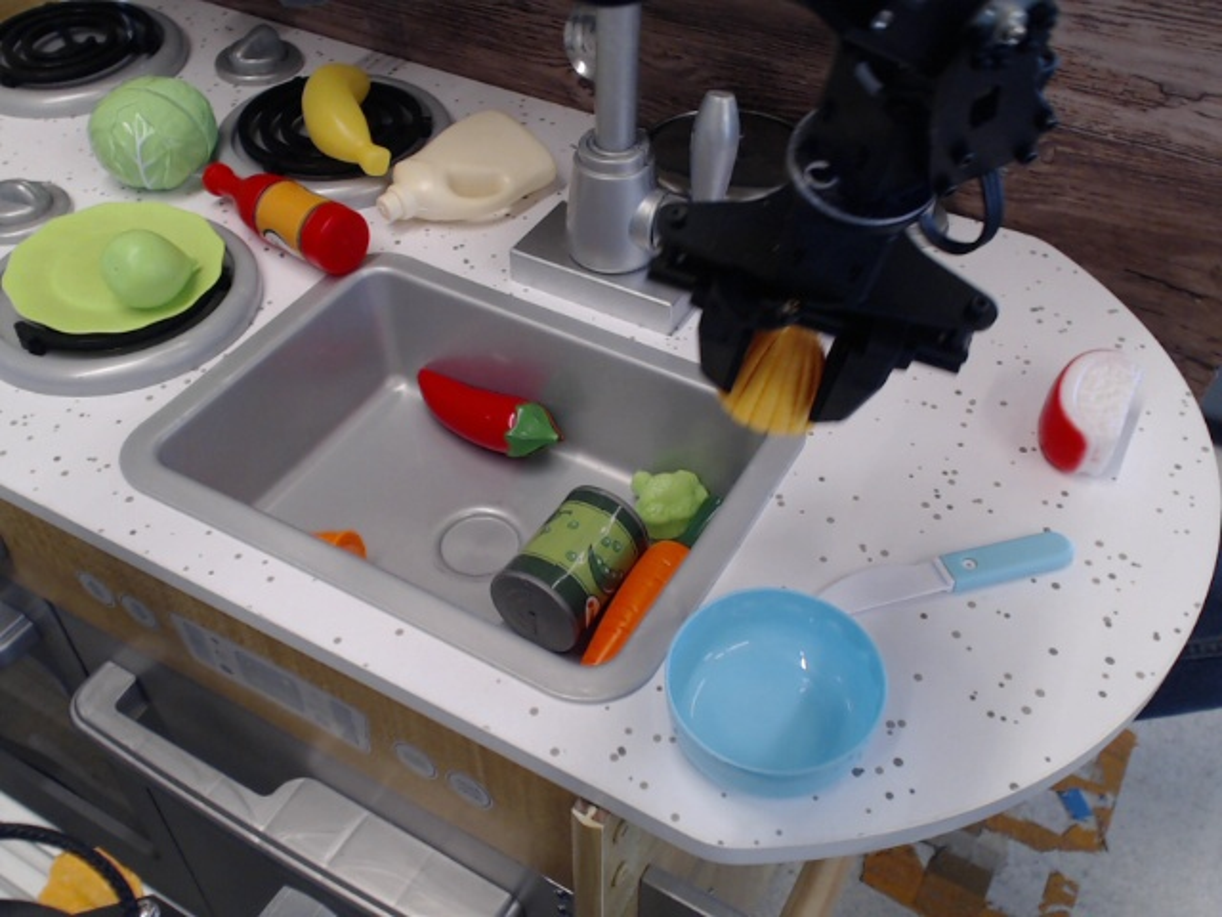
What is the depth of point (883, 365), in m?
0.351
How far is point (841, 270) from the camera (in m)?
0.324
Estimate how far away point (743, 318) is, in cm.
35.0
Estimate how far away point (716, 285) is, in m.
0.350
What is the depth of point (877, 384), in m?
0.361
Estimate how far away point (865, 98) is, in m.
0.272
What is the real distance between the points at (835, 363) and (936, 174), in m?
0.118
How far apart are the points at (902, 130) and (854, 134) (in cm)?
1.7
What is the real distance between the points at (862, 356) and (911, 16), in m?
0.135
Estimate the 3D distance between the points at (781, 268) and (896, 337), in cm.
4.4
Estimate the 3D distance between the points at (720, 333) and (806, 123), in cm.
7.7
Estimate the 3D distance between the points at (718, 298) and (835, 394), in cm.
5.4
